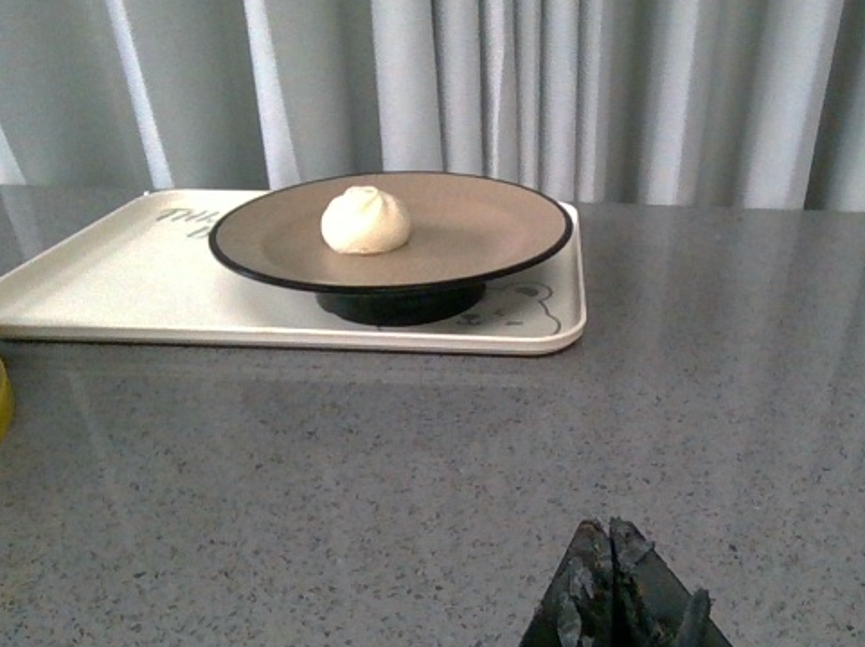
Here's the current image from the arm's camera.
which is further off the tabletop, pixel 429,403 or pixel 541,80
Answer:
pixel 541,80
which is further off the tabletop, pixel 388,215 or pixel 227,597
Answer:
pixel 388,215
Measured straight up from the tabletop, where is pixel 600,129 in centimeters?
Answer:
6.7
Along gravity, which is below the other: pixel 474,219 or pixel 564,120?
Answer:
pixel 474,219
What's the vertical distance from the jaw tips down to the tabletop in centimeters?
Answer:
12.9
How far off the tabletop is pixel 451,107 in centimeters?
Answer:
8.5
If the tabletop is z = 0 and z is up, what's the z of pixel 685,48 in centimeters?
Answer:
13.8
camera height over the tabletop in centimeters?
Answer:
19.9
